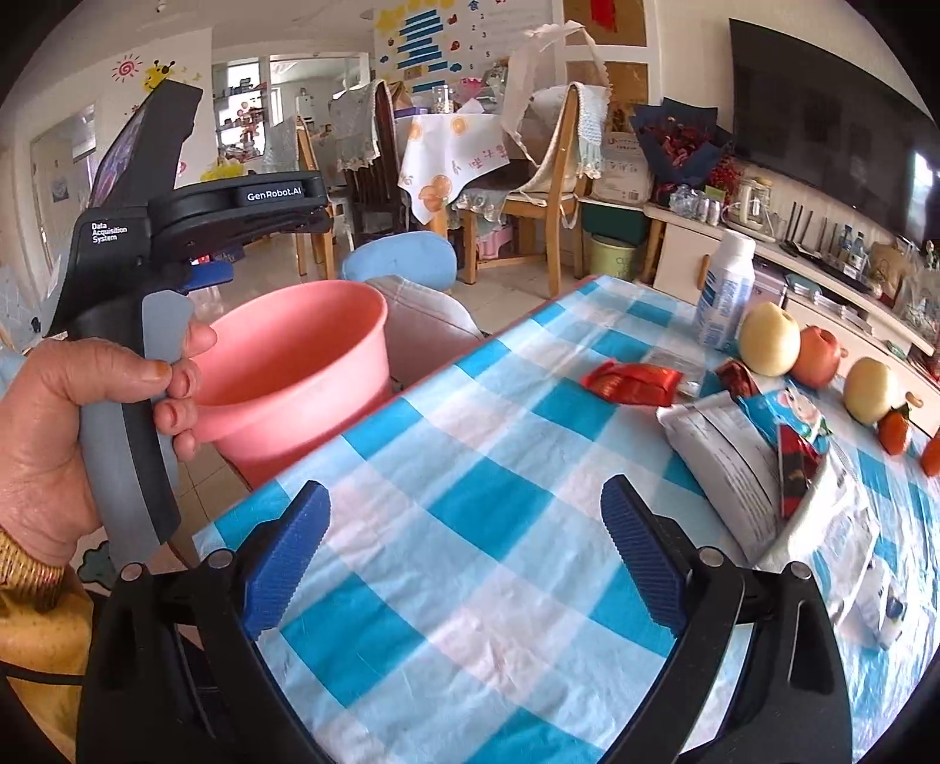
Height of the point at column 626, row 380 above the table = 2 cm.
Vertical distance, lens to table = 19 cm.
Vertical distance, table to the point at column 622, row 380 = 2 cm.
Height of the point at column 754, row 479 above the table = 2 cm.
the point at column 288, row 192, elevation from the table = 17 cm.
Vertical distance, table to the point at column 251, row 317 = 3 cm.
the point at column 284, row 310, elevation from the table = 3 cm.
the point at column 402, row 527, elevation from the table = 0 cm.
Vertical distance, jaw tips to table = 8 cm.
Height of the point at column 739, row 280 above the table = 9 cm.
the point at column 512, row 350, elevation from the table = 0 cm.
